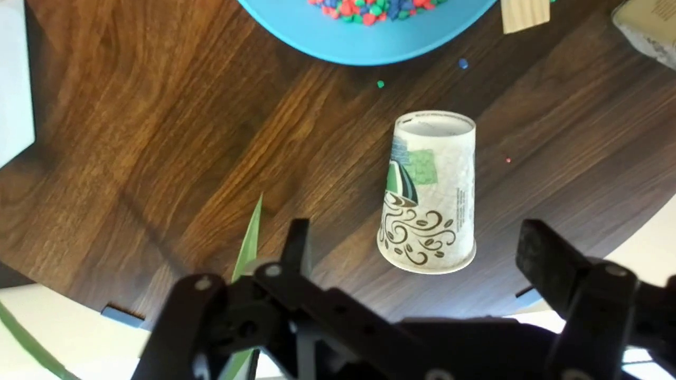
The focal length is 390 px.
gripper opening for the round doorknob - No round doorknob visible
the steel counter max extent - Not found
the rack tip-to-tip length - Not in view
